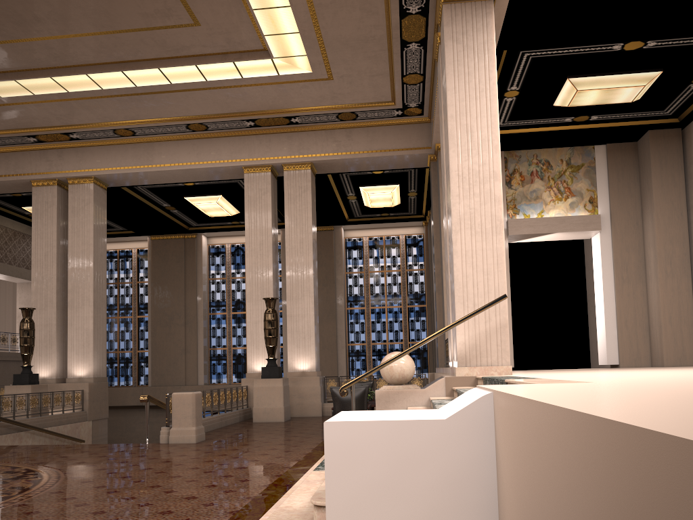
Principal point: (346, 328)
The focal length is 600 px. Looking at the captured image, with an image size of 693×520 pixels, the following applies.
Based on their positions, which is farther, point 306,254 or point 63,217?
point 63,217

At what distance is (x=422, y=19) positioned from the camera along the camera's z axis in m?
10.5

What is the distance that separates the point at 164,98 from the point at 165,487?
10407 millimetres

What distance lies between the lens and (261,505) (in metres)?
4.92

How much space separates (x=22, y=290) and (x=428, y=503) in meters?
21.3

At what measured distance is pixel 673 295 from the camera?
1327 cm

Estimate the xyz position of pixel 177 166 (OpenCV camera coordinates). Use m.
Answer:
(-4.33, -4.16, 15.30)

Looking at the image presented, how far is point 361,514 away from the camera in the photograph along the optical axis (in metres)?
3.24

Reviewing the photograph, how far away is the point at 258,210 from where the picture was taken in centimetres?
1516

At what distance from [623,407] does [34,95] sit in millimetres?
14797

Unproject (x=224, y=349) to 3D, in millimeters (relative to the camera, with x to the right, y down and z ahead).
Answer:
(-4626, 804, 22579)

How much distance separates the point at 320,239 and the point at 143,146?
7.83 m

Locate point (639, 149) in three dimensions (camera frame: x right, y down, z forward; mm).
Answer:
(6954, -4255, 14166)

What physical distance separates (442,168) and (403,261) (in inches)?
485

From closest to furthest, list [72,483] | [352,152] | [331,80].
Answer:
[72,483], [331,80], [352,152]

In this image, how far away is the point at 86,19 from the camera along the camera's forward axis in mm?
10611

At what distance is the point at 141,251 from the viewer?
23199 millimetres

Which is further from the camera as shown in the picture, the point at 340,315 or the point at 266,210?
the point at 340,315

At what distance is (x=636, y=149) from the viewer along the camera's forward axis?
46.7ft

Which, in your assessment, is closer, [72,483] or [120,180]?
[72,483]

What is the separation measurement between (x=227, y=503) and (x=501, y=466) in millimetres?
2812

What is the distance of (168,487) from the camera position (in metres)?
5.84

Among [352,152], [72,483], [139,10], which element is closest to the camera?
[72,483]
